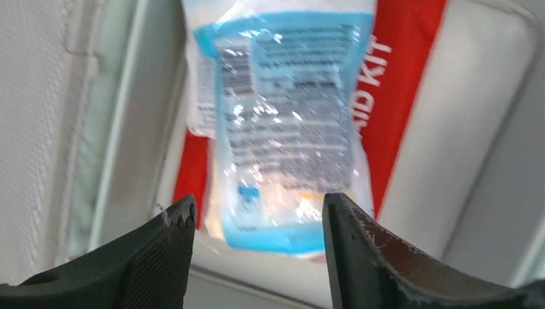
### Guess how far the spot at 324,263 is from the lens. (Unit: m) A rough figure will do.
About 0.28m.

### How far back from the lens is the spot at 202,103? (Unit: m) A rough figure will do.
0.22m or so.

### Is it the case that the spot at 14,268 is closer to the camera than the spot at 169,144? Return a boolean.
True

### For this photo, is the spot at 3,20 or the spot at 468,270 closer to the camera?
The spot at 3,20.

